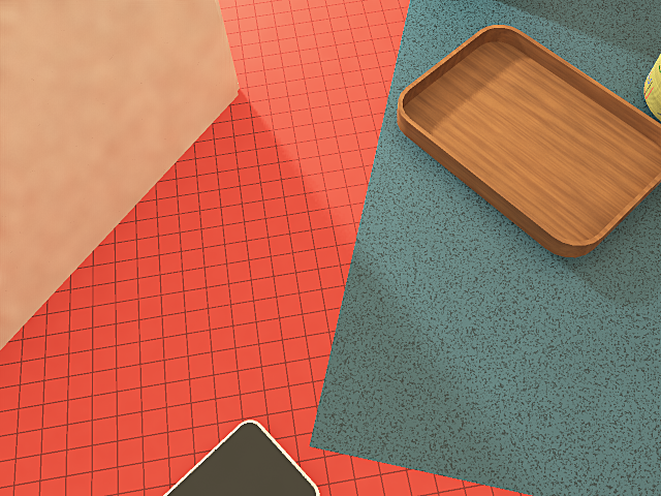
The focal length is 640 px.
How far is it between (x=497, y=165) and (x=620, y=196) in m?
0.098

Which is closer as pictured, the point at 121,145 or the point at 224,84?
the point at 121,145

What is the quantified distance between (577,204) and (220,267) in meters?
0.284

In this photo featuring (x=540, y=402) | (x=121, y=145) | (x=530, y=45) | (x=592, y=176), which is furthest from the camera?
(x=530, y=45)

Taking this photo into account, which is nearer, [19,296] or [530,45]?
[19,296]

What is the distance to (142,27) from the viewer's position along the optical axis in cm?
43.2

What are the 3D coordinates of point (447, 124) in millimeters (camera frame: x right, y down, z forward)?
(100, -105, 548)

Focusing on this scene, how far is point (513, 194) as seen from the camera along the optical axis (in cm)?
51.4

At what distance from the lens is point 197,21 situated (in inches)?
18.80

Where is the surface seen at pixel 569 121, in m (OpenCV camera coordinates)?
(0.202, -0.107, 0.545)

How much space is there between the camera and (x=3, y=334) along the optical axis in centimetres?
46.8

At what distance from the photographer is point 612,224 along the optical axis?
47.9 centimetres

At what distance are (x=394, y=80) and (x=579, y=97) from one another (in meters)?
0.161

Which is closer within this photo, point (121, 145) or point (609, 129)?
point (121, 145)

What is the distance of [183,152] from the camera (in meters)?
0.548

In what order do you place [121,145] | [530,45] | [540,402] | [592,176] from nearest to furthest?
[540,402] < [121,145] < [592,176] < [530,45]

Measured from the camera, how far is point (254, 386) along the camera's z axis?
1.490 ft

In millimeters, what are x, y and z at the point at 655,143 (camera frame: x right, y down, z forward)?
(268, -86, 531)

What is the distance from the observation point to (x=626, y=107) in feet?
1.742

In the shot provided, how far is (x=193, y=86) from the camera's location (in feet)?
1.684

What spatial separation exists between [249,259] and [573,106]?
1.000 feet

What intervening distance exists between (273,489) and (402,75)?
36.4 centimetres

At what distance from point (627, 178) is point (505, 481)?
261mm
